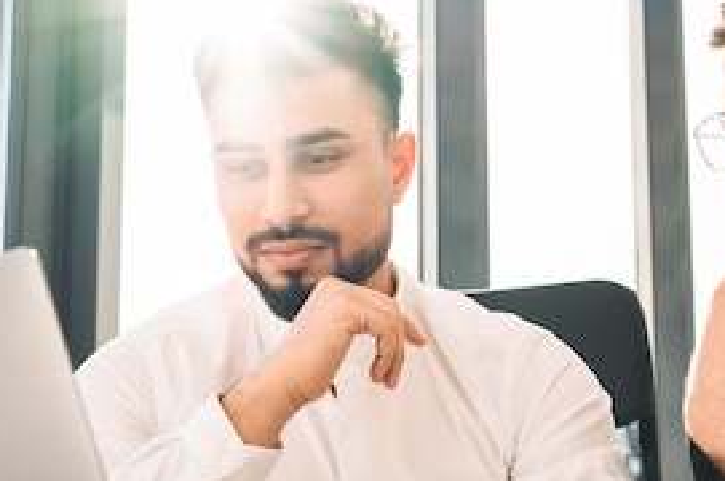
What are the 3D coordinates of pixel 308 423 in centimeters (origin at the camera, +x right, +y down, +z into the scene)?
(-6, 21, 157)

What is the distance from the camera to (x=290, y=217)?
5.47 feet

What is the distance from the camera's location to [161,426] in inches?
62.2

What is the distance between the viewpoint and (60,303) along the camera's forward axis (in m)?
2.04

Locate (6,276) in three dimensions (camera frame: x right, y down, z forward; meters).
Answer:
(-0.18, 0.02, 0.70)

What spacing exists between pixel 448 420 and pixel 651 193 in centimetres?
204

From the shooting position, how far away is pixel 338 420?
156 cm

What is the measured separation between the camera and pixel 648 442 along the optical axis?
5.10ft

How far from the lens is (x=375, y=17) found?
1.84 metres

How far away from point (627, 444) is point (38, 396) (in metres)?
1.00

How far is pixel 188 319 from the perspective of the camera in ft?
5.49

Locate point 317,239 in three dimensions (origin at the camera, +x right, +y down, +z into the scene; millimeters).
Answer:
(-55, -1, 1679)

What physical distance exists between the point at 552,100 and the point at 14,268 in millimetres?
2690

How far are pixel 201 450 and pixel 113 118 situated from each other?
1.01 metres

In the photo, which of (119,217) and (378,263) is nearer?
(378,263)

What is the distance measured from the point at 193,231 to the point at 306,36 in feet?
1.93

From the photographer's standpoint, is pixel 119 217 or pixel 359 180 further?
pixel 119 217

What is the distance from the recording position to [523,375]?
1.58 m

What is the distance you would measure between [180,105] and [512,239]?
98 centimetres

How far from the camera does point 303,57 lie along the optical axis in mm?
1738
